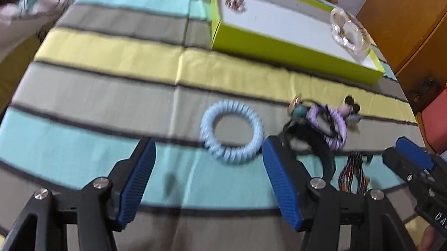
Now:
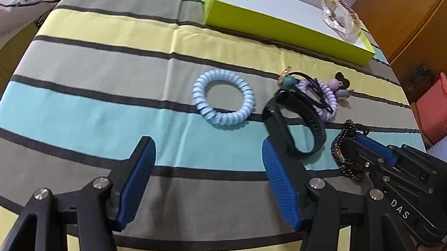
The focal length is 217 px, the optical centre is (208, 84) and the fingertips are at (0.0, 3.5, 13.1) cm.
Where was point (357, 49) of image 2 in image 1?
[367, 69]
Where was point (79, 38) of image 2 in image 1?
[80, 62]
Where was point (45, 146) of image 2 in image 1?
[46, 182]
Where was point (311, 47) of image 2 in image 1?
[321, 68]
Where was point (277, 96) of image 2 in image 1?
[287, 128]
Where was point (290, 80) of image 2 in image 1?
[300, 110]
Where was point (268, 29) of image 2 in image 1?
[278, 52]
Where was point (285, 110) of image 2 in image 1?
[294, 141]
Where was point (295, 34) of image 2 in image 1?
[305, 57]
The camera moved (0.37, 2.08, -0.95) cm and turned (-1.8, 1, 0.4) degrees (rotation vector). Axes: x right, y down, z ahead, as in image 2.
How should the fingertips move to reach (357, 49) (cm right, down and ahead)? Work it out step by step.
In image 1: (367, 69)
Lens distortion: too large to triangulate
Depth by eye ≈ 25.8 cm
Right of the camera ≈ 21.6 cm
Down from the camera ≈ -5.1 cm
Offset = (right, down, depth) - fingertips = (21.6, -5.1, 25.8) - (0.0, 3.5, 13.1) = (21.6, -8.6, 12.7) cm
Between the fingers? no
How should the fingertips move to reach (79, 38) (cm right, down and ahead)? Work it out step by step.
In image 1: (80, 62)
Lens distortion: too large to triangulate
Depth by eye ≈ 18.0 cm
Right of the camera ≈ -12.5 cm
Down from the camera ≈ -4.4 cm
Offset = (right, down, depth) - fingertips = (-12.5, -4.4, 18.0) - (0.0, 3.5, 13.1) = (-12.5, -7.9, 4.9) cm
Between the fingers? no
